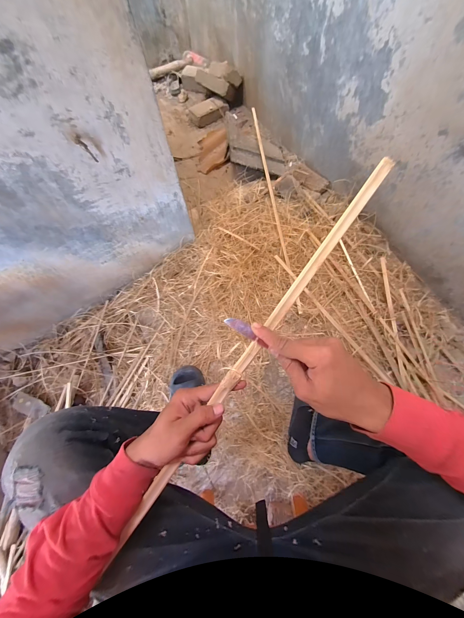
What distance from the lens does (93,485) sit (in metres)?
0.291

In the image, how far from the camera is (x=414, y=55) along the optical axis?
0.637 m

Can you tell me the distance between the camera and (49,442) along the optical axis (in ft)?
1.056

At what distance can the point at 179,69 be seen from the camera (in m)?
1.369

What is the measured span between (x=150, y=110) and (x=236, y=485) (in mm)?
1039

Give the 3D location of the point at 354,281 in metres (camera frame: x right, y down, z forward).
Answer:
(0.477, -0.106, 0.904)

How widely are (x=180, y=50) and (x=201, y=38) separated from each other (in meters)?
0.153

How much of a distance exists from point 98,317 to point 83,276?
6.81 inches

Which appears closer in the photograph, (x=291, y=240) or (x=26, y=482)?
(x=26, y=482)

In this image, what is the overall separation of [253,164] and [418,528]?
122.2 cm

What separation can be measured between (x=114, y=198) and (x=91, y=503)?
658mm

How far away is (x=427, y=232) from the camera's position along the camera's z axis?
0.824 metres

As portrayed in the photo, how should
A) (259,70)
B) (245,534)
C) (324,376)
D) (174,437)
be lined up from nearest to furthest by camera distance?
(324,376) < (174,437) < (245,534) < (259,70)

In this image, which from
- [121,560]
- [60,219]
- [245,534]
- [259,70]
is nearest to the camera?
[121,560]

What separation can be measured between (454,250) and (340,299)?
378 millimetres

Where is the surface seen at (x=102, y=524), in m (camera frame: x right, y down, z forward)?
(-0.156, 0.261, 0.280)

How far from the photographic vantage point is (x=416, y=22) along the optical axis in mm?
603

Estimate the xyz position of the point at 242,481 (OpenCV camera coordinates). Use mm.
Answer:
(33, 546, 735)

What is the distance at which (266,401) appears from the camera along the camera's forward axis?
77.8 cm

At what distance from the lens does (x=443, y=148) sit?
2.224 feet

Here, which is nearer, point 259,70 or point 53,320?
point 53,320

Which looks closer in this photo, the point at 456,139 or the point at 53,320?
the point at 456,139

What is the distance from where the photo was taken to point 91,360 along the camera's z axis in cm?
87.8
